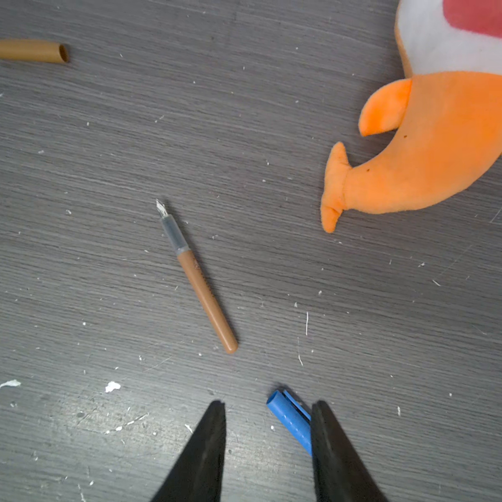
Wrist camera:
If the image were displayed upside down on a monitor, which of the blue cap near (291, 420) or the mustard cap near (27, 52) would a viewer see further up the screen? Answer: the blue cap
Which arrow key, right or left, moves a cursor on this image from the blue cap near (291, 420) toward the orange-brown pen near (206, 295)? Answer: left
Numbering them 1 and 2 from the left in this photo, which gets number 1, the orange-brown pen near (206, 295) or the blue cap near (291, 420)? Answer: the orange-brown pen
